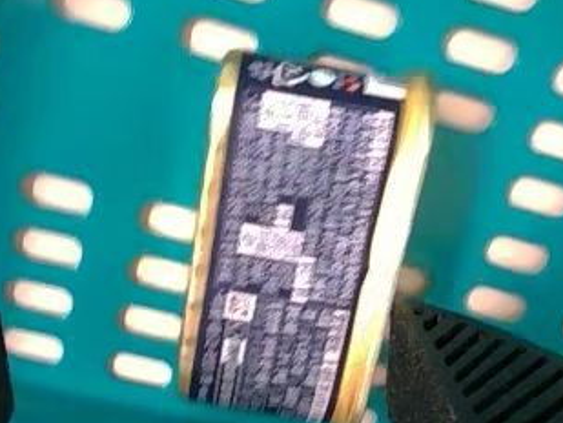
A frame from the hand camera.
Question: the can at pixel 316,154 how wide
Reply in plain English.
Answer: The can at pixel 316,154 has a width of 5.0 centimetres.

